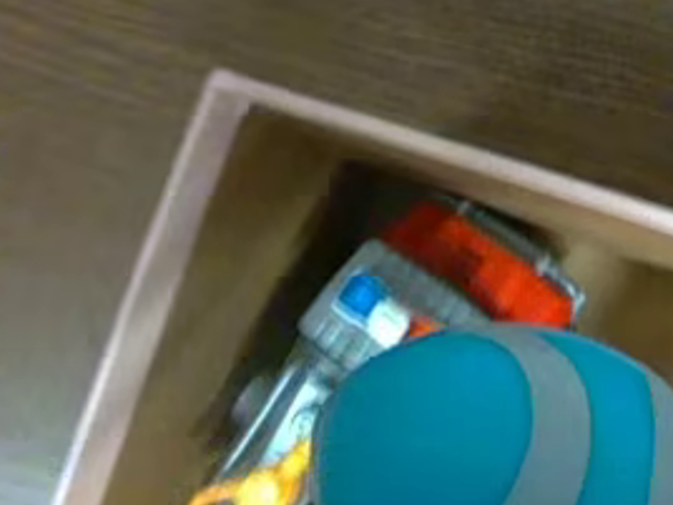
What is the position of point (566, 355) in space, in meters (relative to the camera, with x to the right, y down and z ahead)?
(0.023, 0.010, 0.080)

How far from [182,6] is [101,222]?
0.276 feet

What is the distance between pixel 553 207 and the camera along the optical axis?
0.572 ft

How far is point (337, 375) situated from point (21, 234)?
7.09 inches

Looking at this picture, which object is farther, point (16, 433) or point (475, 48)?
point (16, 433)

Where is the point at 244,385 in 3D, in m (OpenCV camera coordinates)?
(-0.023, 0.034, 0.218)

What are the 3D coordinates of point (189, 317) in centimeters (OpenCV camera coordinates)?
(-3.2, 1.5, 19.3)

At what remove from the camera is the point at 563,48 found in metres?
0.25

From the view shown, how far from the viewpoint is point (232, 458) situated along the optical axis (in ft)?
0.65

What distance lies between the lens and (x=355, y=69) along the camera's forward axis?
0.28 m

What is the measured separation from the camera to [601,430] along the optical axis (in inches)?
2.93

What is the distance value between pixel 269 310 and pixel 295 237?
0.066 ft

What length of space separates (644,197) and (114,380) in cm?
15.7

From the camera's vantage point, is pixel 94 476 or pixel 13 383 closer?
pixel 94 476

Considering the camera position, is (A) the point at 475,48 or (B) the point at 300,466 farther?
(A) the point at 475,48

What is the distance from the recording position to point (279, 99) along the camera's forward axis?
0.589 feet

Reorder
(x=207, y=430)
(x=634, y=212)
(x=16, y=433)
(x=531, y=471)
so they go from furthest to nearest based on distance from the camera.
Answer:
(x=16, y=433) → (x=207, y=430) → (x=634, y=212) → (x=531, y=471)

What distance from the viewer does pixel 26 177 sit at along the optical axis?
0.33m

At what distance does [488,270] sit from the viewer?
0.21 m

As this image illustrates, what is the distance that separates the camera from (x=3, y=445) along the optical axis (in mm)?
319

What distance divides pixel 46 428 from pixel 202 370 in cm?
13.4

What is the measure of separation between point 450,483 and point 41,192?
11.08 inches

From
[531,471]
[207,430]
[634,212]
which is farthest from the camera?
[207,430]
